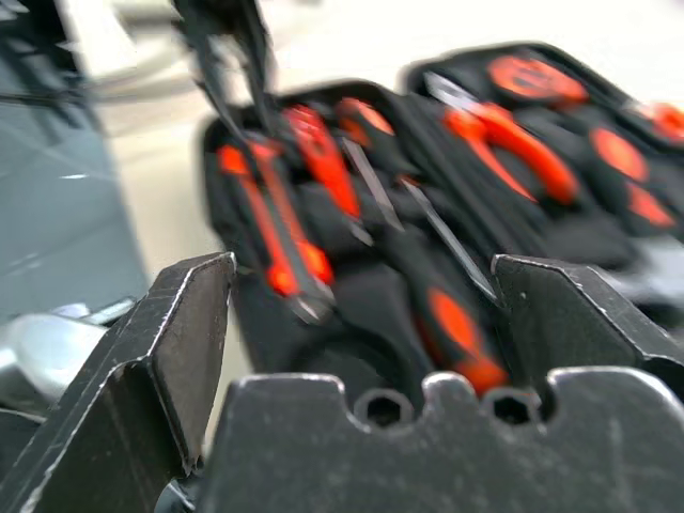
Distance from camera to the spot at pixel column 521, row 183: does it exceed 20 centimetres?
Yes

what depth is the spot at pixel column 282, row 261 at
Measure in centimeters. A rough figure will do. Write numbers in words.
Twenty-three centimetres

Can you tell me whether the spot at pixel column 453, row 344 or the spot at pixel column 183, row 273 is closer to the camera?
The spot at pixel column 183, row 273

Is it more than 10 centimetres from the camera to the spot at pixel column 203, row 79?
Yes

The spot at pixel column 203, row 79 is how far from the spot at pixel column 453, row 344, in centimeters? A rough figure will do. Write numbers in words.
Nineteen centimetres

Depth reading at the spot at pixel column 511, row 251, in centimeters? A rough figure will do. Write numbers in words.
Twenty-two centimetres

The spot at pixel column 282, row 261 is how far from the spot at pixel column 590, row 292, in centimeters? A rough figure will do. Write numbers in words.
Seventeen centimetres

